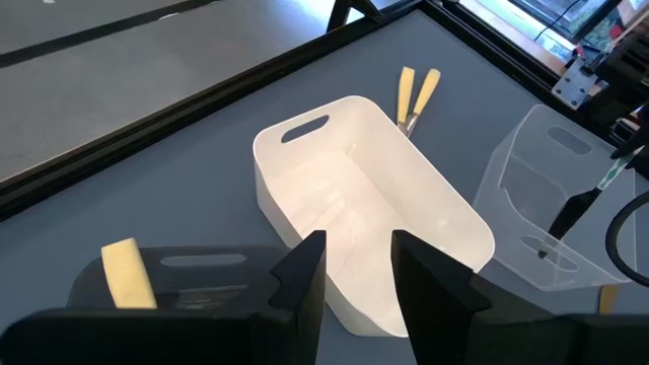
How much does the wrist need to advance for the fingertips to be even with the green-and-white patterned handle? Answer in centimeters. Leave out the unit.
23.5
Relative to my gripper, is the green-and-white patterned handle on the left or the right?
right
